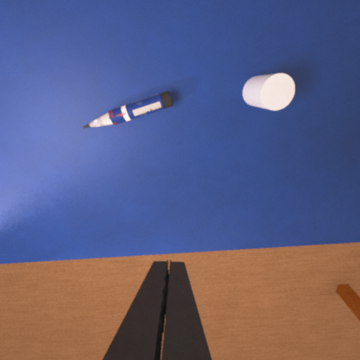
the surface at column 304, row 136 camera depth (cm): 30.2
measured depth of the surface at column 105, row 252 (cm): 36.5
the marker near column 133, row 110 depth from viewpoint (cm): 25.9
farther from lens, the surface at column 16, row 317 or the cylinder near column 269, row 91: surface at column 16, row 317
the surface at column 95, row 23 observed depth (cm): 23.8
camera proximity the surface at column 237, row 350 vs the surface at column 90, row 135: surface at column 90, row 135
